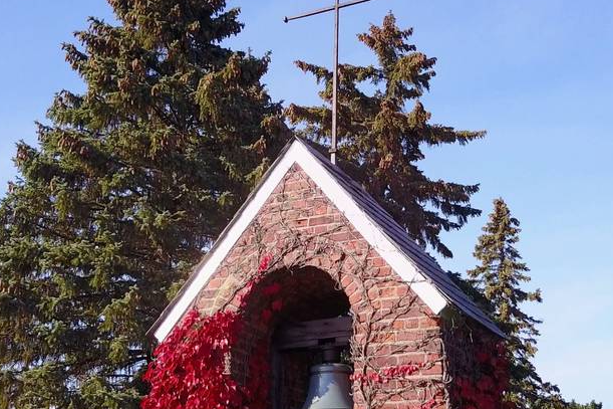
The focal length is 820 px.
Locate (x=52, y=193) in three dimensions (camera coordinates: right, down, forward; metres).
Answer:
(-5.00, -0.22, 15.90)

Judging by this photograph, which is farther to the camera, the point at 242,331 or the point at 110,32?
the point at 110,32

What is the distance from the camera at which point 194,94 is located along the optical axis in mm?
16489

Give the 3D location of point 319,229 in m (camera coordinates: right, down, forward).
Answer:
(0.11, 0.21, 6.87)

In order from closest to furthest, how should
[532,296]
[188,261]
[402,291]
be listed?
[402,291]
[188,261]
[532,296]

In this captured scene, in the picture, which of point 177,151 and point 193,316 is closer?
point 193,316

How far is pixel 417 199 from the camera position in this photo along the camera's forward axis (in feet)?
65.0

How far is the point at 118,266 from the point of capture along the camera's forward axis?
48.5 feet

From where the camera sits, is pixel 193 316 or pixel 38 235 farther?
pixel 38 235

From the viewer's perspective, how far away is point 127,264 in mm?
14726

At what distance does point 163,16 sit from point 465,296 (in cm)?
1203

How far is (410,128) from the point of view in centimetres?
1947

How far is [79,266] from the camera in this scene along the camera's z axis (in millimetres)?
15206

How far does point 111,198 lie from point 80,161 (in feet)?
3.06

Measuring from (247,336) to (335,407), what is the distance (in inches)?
37.6

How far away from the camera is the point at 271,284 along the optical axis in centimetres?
707

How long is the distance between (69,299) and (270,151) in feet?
16.1

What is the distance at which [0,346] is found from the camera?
14.5m

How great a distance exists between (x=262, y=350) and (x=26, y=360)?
354 inches

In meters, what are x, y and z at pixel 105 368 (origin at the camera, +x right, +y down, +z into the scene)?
(-3.64, 2.97, 14.74)

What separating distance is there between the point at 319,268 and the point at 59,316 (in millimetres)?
9293

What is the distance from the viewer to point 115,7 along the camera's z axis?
18386mm

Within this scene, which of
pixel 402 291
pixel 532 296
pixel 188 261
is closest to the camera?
pixel 402 291
